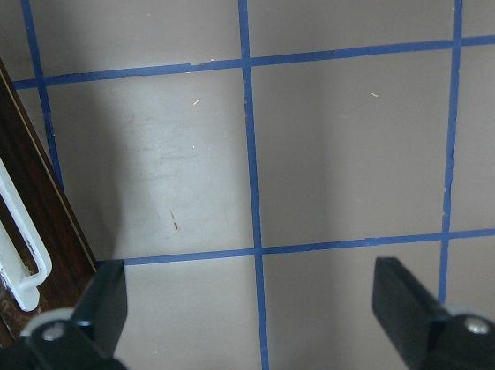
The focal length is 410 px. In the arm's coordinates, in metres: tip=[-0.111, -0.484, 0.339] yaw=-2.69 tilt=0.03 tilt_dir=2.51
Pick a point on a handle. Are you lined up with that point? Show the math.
Handle: at (19, 281)
Going straight down, the gripper lands at: (231, 131)
Error right in the picture ≈ -0.186 m
Error up in the picture ≈ -0.102 m
Picture right, in the arm's axes = (cos(yaw), sin(yaw)) = (cos(-2.69), sin(-2.69)) = (-0.900, -0.436)
Picture up, in the arm's axes = (-sin(yaw), cos(yaw)) = (0.436, -0.900)
Move = error right × picture right + error up × picture up = -0.186 × (-0.900, -0.436) + (-0.102) × (0.436, -0.900) = (0.123, 0.173) m
Target = tip + move = (-0.111, -0.484) + (0.123, 0.173) = (0.012, -0.311) m
Length of the move = √(0.123² + 0.173²) = 0.212 m
Lined up (within 0.02 m)? 0.212 ≥ 0.02, so no
